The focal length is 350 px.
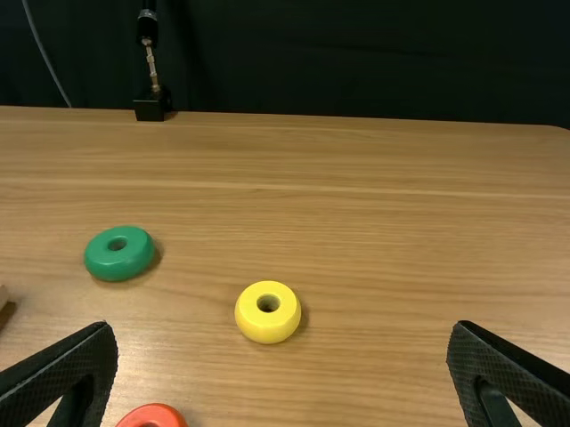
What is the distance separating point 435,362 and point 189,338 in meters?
0.176

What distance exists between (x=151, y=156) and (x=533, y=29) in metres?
0.636

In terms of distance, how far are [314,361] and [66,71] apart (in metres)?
0.742

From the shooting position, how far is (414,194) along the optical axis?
0.408 meters

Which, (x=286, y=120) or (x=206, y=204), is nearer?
(x=206, y=204)

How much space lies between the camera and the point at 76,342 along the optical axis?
7.9cm

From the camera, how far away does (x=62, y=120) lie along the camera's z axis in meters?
0.568

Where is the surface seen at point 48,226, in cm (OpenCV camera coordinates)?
(-23.7, 1.2, 35.1)

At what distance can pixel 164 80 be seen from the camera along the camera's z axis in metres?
0.687

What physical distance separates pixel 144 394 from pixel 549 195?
477 millimetres

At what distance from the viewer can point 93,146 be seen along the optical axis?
0.495 m

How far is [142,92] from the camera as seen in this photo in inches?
22.92

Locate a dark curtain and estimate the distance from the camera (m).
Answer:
(356, 53), 0.615 m

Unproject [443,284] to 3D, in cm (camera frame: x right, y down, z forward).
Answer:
(14.2, 6.0, 29.8)

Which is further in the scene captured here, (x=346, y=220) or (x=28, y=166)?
(x=28, y=166)

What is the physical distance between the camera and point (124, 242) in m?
0.309

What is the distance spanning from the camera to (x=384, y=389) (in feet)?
0.737

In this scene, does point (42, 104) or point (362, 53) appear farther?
point (42, 104)
